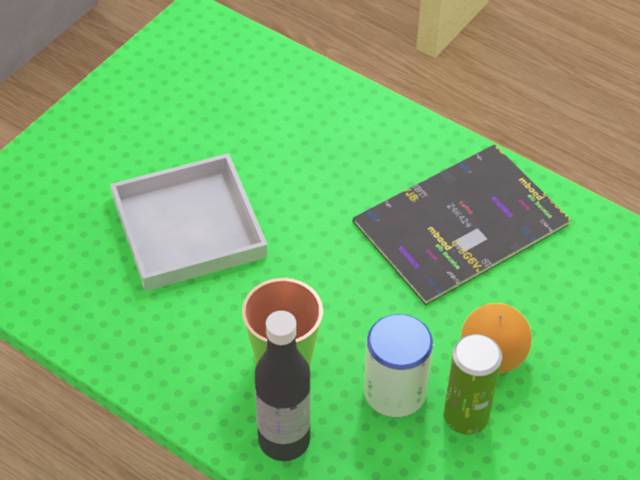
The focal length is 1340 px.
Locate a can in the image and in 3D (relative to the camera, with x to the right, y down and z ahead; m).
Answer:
(472, 384), at (0.165, 0.156, 1.449)

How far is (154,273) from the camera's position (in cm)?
164.5

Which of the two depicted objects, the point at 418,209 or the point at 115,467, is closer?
the point at 418,209

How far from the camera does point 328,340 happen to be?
5.306 ft

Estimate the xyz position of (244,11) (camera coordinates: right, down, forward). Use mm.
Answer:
(-188, -568, 3337)

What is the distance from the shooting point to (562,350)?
1.611m

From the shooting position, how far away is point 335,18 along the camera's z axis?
10.904 ft

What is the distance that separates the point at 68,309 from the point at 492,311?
0.515 meters

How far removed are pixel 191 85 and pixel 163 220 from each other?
0.247 m

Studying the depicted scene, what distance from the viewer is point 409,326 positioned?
1.498m

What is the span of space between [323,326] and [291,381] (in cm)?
23.8

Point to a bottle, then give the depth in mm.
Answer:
(282, 392), 1404 mm

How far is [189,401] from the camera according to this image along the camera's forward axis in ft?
5.129

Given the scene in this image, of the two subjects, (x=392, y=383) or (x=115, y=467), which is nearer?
(x=392, y=383)

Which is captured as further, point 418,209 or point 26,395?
point 26,395

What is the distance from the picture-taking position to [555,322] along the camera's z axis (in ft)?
5.368

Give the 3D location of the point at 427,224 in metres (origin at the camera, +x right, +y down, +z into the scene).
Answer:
(0.138, -0.020, 1.716)

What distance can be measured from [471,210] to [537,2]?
1.762m

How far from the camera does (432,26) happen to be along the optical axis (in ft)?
10.386
